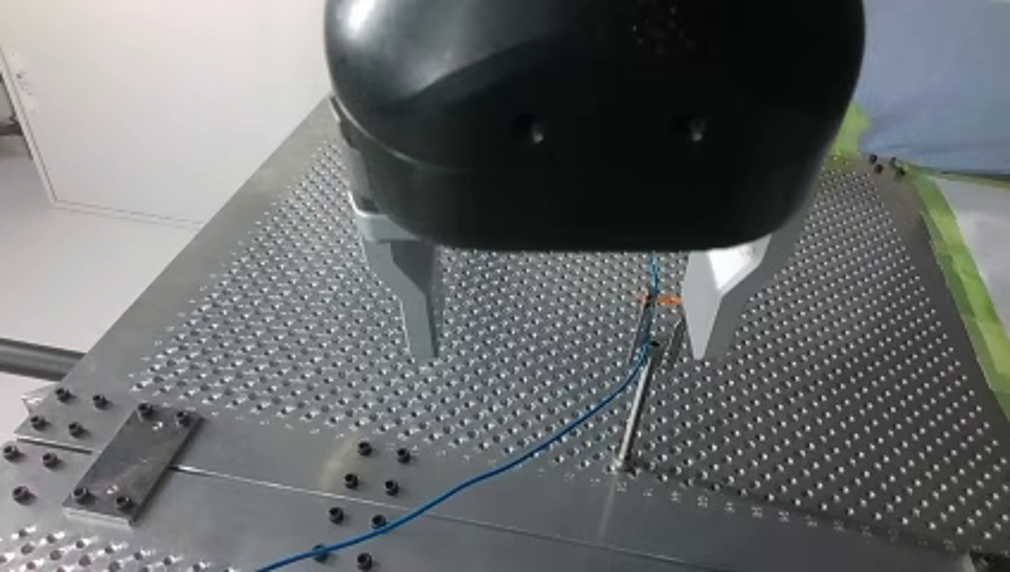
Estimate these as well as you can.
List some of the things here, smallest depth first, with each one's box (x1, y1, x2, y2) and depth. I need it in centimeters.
- metal bracket plate: [62, 403, 200, 524]; 50.4 cm
- thin metal rod: [0, 338, 83, 381]; 64.0 cm
- blue cloth: [855, 0, 1010, 176]; 117.3 cm

